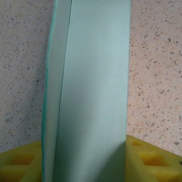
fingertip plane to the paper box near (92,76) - 11 millimetres
